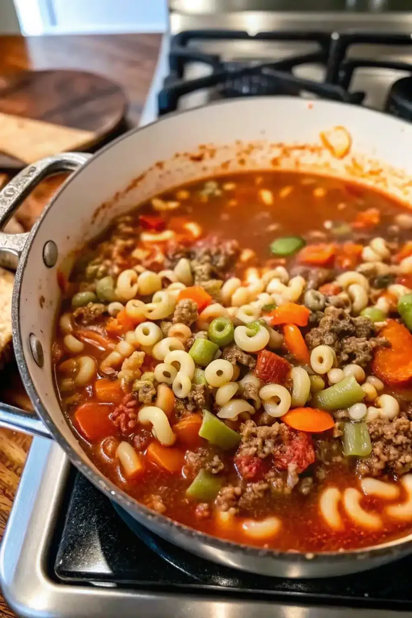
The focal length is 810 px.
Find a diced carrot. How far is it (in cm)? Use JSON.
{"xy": [309, 420], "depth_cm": 42.5}
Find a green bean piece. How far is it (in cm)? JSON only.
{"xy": [339, 395], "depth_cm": 43.3}
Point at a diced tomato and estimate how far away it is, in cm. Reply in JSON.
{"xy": [296, 452], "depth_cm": 41.2}
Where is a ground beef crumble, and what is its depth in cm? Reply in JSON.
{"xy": [346, 336], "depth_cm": 47.0}
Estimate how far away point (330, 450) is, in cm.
42.2
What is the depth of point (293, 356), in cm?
46.1
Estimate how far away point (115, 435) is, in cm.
42.9
